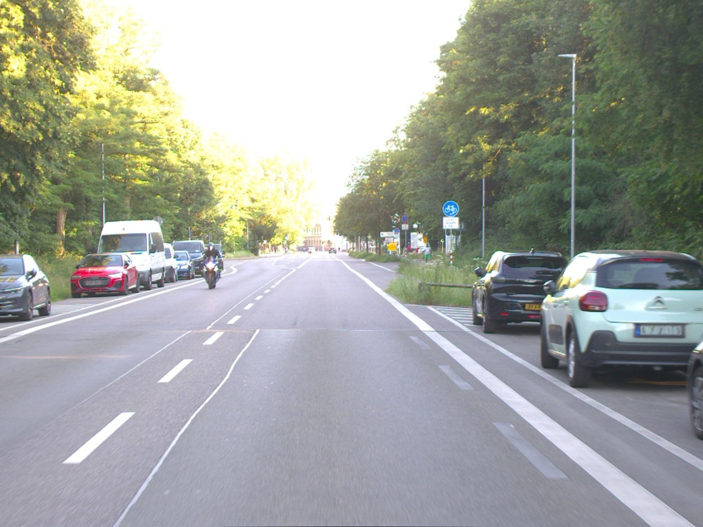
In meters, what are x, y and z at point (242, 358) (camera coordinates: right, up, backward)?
(-1.41, -1.23, -19.53)

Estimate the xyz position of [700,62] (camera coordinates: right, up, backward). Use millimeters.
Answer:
(6174, 3535, -26681)

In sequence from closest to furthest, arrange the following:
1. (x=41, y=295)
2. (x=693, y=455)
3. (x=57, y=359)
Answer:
(x=693, y=455), (x=57, y=359), (x=41, y=295)

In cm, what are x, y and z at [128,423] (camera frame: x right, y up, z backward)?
(-188, -134, -1267)

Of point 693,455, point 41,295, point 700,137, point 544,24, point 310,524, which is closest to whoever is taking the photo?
point 310,524

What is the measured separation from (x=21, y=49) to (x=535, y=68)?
2543cm

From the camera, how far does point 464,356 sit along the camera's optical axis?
20.5m

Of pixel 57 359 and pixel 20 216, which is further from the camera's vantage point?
pixel 20 216

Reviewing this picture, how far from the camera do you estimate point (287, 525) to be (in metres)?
8.16

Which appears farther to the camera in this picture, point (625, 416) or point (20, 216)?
point (20, 216)

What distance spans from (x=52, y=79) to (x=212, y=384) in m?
42.3

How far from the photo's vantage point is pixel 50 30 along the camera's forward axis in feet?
194

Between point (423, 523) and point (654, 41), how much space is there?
17600 millimetres

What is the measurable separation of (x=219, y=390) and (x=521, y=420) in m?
3.74

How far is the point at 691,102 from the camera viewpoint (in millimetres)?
25328

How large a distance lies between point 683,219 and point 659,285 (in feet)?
107

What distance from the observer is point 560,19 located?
66153 millimetres

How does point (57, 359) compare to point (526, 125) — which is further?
point (526, 125)

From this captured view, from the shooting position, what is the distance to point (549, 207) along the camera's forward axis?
7144 cm

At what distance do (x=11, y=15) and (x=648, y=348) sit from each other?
43.1 m

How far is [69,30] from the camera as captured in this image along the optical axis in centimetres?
5683

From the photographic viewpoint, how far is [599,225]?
67.9m

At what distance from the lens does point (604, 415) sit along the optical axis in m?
13.6
